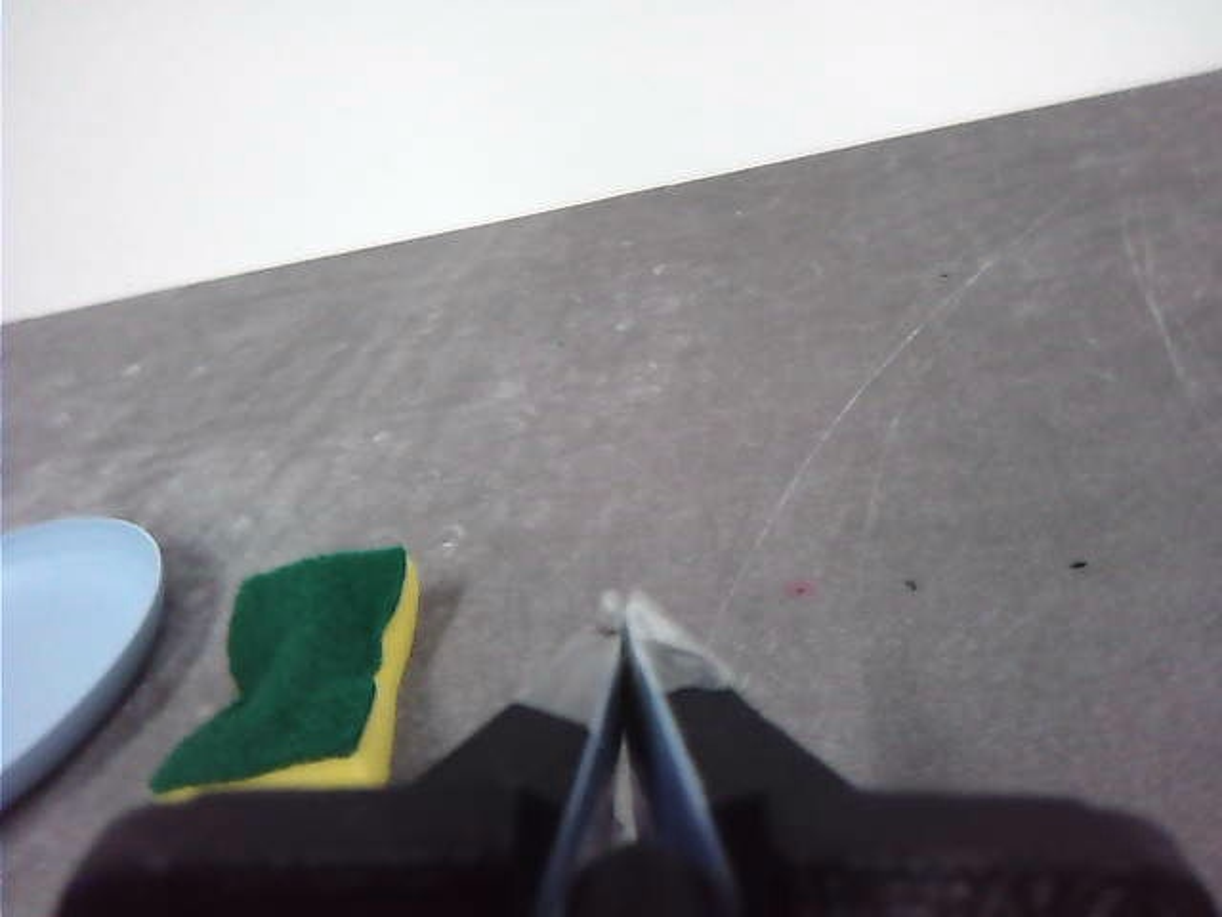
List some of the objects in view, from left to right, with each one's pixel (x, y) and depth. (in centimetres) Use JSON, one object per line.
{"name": "light blue plate", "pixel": [81, 597], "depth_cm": 40.2}
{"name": "green and yellow sponge", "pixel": [319, 648], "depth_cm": 28.7}

